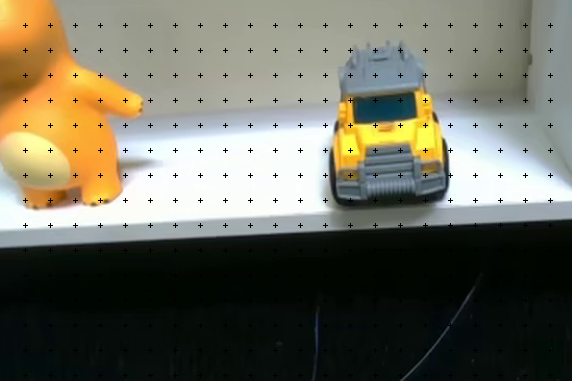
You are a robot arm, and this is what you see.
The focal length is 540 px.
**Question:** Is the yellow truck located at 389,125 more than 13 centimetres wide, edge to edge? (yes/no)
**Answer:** no

